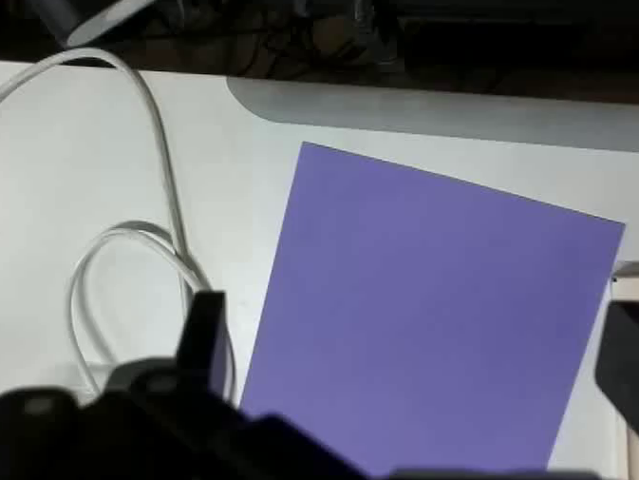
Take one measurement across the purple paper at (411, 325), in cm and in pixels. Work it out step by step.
Physical span ≈ 25.8 cm
Endpoints: (269, 289), (578, 369)
Apparent span = √((578 − 269)² + (369 − 289)²) = 319 px
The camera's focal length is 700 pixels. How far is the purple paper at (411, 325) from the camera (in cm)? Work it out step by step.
Distance from the camera = focal length × physical span / apparent span = 700 × 25.8 / 319 = 56.6 cm
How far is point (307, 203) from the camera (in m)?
0.59
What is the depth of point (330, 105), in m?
0.58
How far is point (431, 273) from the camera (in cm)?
56.9
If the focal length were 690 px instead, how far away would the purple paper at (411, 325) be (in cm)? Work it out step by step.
Distance from the camera = focal length × physical span / apparent span = 690 × 25.8 / 319 = 55.8 cm
